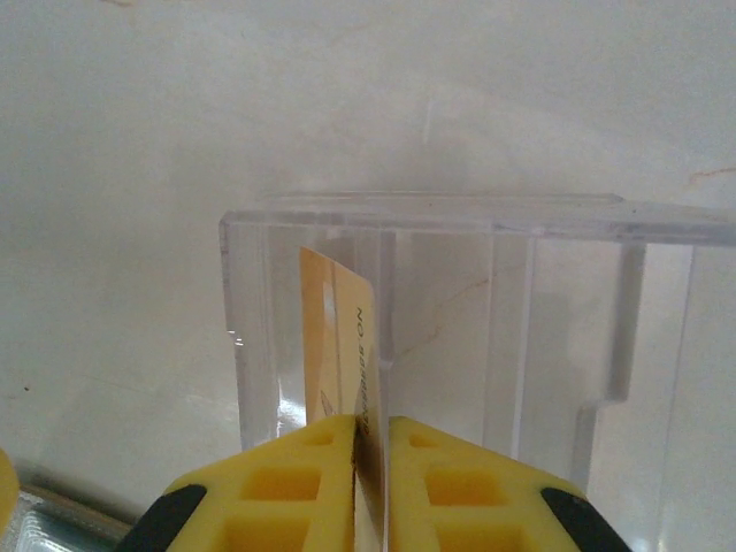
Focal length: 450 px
Input: how far forward along the gripper's axis is the tan credit card located at (338, 307) relative to the finger tips
In cm, please. Number only.
Output: 1.5
Input: what correction lines the end effector up with the tan credit card located at (338, 307)? horizontal and vertical
In cm, please. Number only. Positive means right and up.
Output: (-0.7, 2.3)
